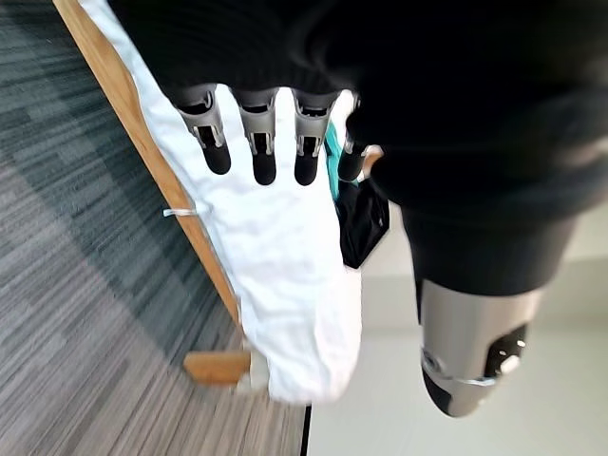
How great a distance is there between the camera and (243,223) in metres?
0.602

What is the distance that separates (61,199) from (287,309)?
57.4 cm

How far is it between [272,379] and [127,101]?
2.481 ft

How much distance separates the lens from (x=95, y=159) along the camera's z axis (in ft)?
2.553

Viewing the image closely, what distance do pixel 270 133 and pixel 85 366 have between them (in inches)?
30.34

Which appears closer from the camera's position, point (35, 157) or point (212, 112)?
point (212, 112)

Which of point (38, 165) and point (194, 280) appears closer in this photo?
point (38, 165)

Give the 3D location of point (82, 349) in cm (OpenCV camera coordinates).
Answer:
(-51.1, 23.3, 66.7)

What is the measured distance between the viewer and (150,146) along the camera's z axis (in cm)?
55.4

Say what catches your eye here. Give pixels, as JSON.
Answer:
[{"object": "black garment", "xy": [360, 223]}]

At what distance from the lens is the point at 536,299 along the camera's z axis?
71mm

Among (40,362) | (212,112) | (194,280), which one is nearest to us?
(212,112)

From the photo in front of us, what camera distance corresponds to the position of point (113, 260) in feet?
2.562

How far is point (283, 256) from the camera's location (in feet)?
2.102

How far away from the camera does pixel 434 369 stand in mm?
96

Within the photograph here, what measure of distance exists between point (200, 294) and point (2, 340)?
58.7 centimetres

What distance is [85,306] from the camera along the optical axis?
690 millimetres

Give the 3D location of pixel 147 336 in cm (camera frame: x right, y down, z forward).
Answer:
(-46.1, 26.0, 84.5)
